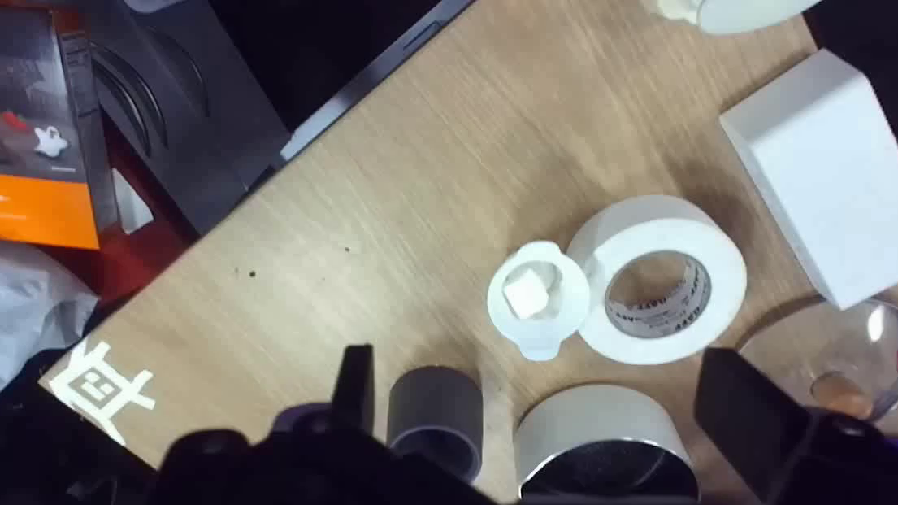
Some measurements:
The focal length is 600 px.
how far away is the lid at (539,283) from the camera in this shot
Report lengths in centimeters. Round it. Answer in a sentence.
From where the picture was taken, the lid at (539,283) is about 49 cm away.

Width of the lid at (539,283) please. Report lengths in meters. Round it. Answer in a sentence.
The lid at (539,283) is approximately 0.08 m in width.

